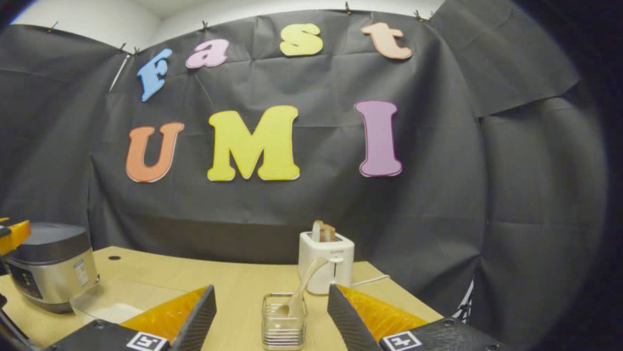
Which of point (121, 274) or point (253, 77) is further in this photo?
point (253, 77)

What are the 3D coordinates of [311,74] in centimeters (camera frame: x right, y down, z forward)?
(2.1, -47.6, 87.6)

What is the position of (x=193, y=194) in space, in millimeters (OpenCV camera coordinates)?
(-456, 76, 813)

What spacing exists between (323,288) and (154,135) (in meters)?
0.990

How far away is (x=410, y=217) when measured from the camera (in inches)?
30.60

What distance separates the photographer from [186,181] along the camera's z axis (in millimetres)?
824

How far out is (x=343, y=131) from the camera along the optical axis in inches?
32.22

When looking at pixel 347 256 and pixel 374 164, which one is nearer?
pixel 347 256

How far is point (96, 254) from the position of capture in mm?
595

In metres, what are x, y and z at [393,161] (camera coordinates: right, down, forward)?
(0.296, -0.065, 0.791)

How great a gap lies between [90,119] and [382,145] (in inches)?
58.91

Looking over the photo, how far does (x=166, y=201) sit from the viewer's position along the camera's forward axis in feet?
2.642

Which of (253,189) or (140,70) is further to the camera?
(140,70)

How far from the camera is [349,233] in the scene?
0.805 metres

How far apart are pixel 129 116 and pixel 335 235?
1.188 metres

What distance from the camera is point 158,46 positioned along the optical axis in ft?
3.229

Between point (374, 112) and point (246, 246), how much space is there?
0.737 meters

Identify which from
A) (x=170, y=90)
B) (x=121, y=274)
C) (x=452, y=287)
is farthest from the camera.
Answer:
(x=170, y=90)

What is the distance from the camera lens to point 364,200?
2.632 ft

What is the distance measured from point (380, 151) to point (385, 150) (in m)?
0.019

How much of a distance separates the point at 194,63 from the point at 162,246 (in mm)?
1013

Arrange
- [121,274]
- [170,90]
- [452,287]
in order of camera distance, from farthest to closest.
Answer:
[170,90] → [452,287] → [121,274]

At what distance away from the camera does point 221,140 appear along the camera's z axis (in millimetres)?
849
